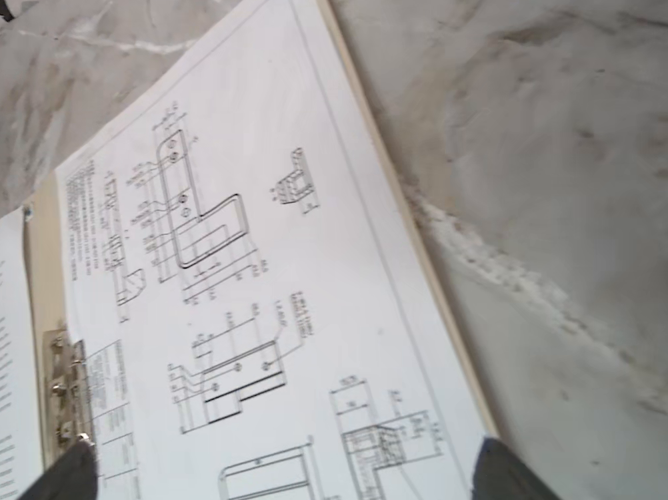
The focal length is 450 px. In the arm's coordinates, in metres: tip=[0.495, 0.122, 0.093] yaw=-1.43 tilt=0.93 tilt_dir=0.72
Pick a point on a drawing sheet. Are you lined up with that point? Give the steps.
Drawing sheet: at (244, 263)
Spot straight below the gripper: (409, 416)
Offset right in the image ≈ -0.073 m
Offset up in the image ≈ 0.056 m
Image right, in the arm's axes = (cos(yaw), sin(yaw)) = (cos(-1.43), sin(-1.43)) = (0.140, -0.990)
Image up, in the arm's axes = (-sin(yaw), cos(yaw)) = (0.990, 0.140)
Move = offset right * image right + offset up * image up = -0.073 * (0.140, -0.990) + 0.056 * (0.990, 0.140) = (0.045, 0.080) m
New position = tip + move = (0.495, 0.122) + (0.045, 0.080) = (0.540, 0.202) m
Length of the move = sqrt(0.045^2 + 0.080^2) = 0.092 m
Lined up (within 0.02 m)? 0.092 >= 0.02, so no
